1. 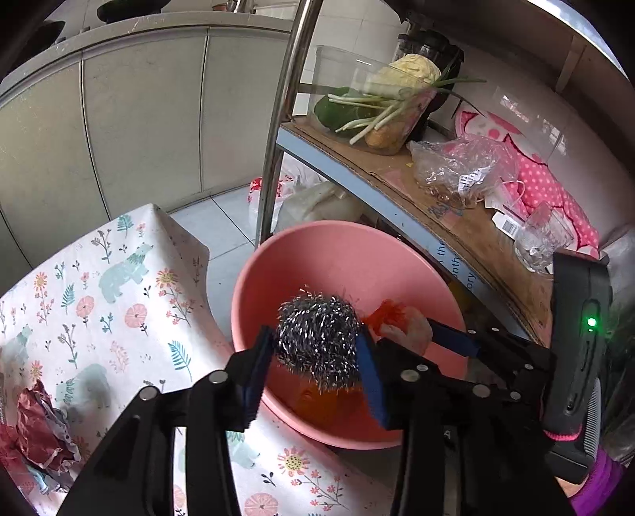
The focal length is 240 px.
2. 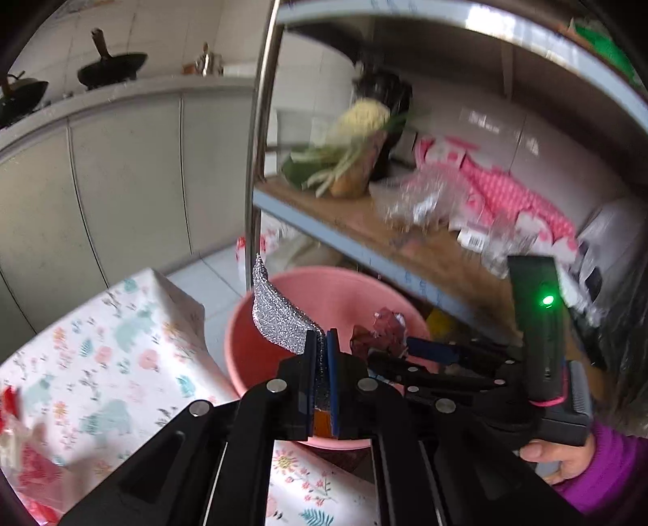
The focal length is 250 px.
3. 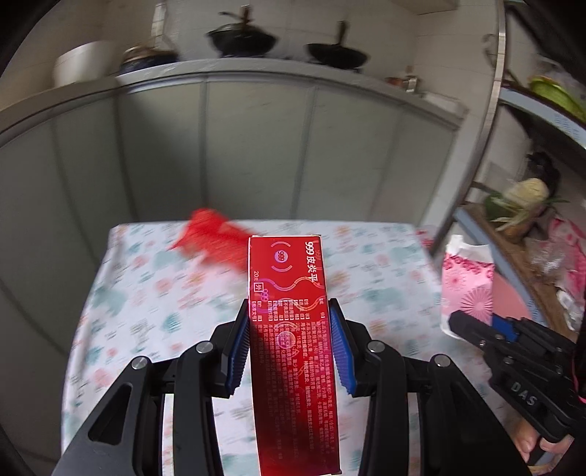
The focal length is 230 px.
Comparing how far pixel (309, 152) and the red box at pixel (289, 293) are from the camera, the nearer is the red box at pixel (289, 293).
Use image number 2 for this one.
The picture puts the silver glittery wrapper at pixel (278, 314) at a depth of 14.4 centimetres.
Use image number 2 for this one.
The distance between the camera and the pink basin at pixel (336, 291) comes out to 34.1 centimetres.
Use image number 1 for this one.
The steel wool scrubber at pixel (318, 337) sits 12.1 centimetres from the camera.
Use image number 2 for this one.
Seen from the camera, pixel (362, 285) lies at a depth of 32.9 centimetres.
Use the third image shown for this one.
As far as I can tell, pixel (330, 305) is 11.4 centimetres from the camera.
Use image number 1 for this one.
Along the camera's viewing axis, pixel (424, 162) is 29.1 centimetres out.
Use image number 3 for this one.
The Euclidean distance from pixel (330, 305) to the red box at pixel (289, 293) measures 2.2 centimetres.
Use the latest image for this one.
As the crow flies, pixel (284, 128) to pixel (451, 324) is 82.8 centimetres.
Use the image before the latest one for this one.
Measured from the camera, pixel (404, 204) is 34.0 centimetres away.
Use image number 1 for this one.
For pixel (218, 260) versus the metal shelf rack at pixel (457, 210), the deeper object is pixel (218, 260).
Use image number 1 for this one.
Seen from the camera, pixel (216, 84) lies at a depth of 58.4 centimetres.
